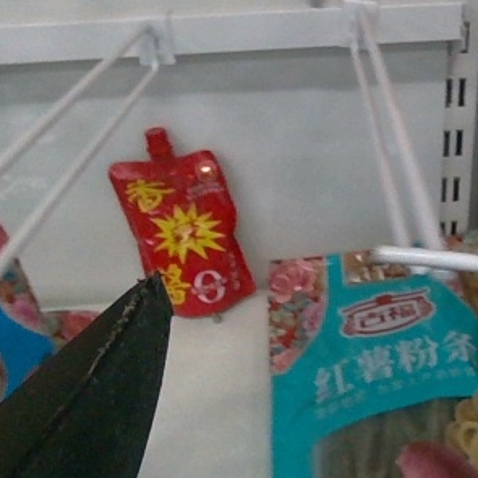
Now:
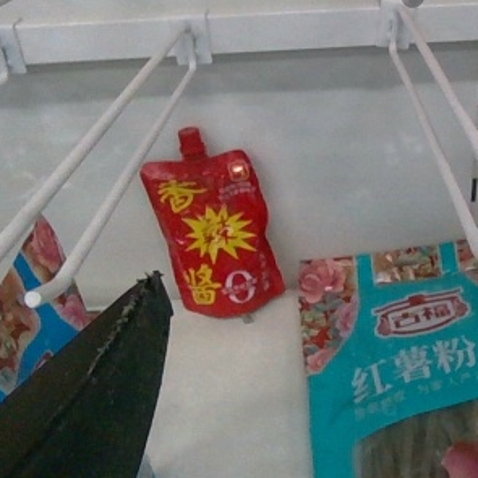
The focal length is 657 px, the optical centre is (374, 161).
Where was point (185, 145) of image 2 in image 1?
[152, 145]
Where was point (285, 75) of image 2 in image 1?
[251, 75]
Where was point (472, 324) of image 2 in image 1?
[436, 324]
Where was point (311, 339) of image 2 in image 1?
[278, 339]
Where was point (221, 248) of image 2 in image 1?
[190, 248]
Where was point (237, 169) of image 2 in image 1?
[205, 169]
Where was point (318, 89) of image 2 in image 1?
[284, 90]
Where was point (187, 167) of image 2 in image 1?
[154, 167]
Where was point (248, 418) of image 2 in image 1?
[212, 418]
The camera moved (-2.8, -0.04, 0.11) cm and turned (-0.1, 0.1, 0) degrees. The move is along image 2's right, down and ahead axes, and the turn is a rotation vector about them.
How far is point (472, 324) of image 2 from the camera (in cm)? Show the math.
In image 1: (436, 324)
Lens distortion: small
Corrected for the turn = (436, 324) rotated by (0.1, -0.1, 0) degrees = (435, 323)
Shift in x = 435 - 472 = -37 px
Pixels from centre = 435 - 374 = 61 px
Depth = (focal length · move right - pixels from centre · move ahead) / shift = (657 · (-2.8) - 61 · 0.11) / (-37) = (-1839.6 - 6.71) / (-37) = -1846.31 / (-37) = 49.9 cm
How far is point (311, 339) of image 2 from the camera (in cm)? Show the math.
In image 1: (278, 339)
Lens distortion: small
Corrected for the turn = (278, 339) rotated by (0.1, -0.1, 0) degrees = (277, 338)
Shift in x = 277 - 311 = -34 px
Pixels from centre = 277 - 374 = -97 px
Depth = (focal length · move right - pixels from centre · move ahead) / shift = (657 · (-2.8) - (-97) · 0.11) / (-34) = (-1839.6 - (-10.67)) / (-34) = -1828.93 / (-34) = 53.8 cm
